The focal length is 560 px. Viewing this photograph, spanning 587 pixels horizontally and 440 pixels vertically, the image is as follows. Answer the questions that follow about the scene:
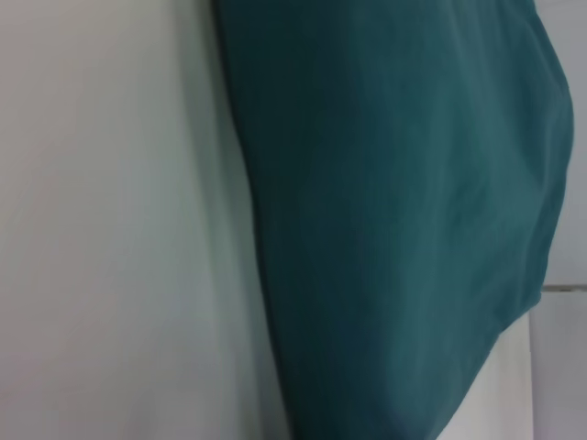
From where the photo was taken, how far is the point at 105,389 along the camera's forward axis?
0.385 ft

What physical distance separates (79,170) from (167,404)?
0.058 meters

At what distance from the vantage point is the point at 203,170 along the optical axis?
0.148 metres

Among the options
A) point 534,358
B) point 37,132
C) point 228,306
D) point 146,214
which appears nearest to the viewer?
point 37,132

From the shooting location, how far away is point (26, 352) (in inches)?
4.03

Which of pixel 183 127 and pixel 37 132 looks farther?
pixel 183 127

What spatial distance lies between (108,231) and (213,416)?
2.31 inches

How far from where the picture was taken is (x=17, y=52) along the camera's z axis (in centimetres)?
10.4

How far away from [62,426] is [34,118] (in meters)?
0.059

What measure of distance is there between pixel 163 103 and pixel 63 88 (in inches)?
1.11

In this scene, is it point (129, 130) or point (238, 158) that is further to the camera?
point (238, 158)

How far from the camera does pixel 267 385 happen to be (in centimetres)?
16.9

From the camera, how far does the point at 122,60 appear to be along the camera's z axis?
4.96 inches

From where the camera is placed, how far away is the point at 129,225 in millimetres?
125

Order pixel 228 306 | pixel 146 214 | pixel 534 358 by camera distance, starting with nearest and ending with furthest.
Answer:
pixel 146 214
pixel 228 306
pixel 534 358

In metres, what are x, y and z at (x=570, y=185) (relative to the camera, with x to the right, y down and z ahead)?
(0.330, -0.045, 0.657)

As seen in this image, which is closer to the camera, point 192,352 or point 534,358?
point 192,352

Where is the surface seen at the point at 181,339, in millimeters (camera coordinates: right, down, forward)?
(-26, 29, 138)

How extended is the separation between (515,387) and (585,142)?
31.1 cm

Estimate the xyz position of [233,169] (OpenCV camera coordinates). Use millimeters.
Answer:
(-16, -16, 161)

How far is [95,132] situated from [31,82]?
0.054ft

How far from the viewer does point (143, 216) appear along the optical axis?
12.8 centimetres

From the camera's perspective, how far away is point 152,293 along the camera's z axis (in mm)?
130
